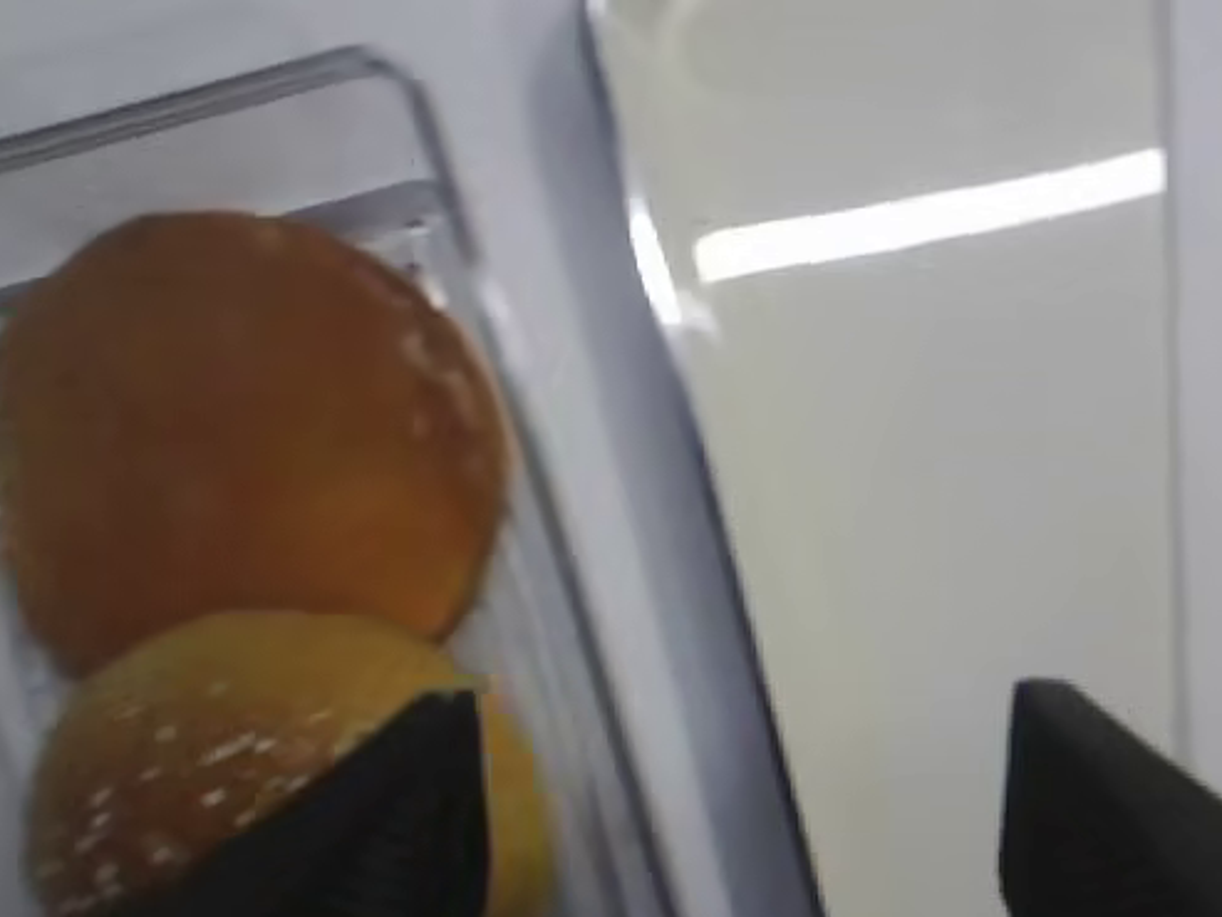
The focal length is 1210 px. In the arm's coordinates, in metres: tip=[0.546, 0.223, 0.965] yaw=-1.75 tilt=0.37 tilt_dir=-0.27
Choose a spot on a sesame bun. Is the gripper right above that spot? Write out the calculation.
Sesame bun: at (239, 420)
Going straight down, the gripper lands at: (714, 672)
Offset right in the picture ≈ -0.084 m
Offset up in the picture ≈ 0.049 m
Picture right, in the arm's axes = (cos(yaw), sin(yaw)) = (cos(-1.75), sin(-1.75)) = (-0.178, -0.984)
Picture up, in the arm's axes = (-sin(yaw), cos(yaw)) = (0.984, -0.178)
Move = offset right · picture right + offset up · picture up = -0.084 · (-0.178, -0.984) + 0.049 · (0.984, -0.178) = (0.063, 0.074) m
Goal = tip + move = (0.546, 0.223) + (0.063, 0.074) = (0.609, 0.297) m
Distance to move = √(0.063² + 0.074²) = 0.097 m
Lined up (within 0.02 m)? 0.097 ≥ 0.02, so no
